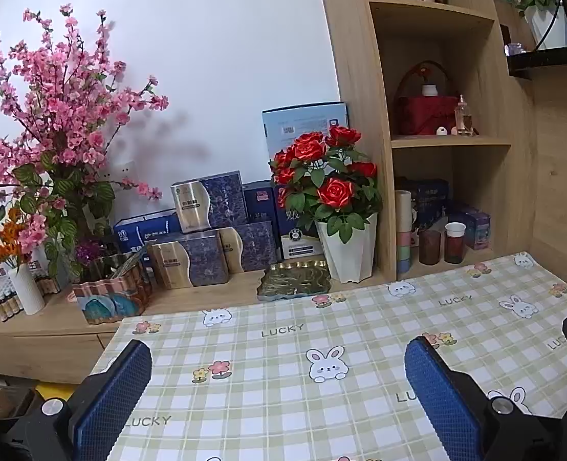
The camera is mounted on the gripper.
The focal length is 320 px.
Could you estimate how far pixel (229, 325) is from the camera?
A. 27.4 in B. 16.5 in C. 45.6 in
A
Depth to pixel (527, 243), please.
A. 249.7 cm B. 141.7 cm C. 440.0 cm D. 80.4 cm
D
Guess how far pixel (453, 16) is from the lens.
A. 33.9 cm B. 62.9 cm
B
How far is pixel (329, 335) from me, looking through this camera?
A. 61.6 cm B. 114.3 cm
A
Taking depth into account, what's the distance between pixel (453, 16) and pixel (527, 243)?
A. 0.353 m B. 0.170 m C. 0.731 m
C
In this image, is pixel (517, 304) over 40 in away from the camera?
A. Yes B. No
B
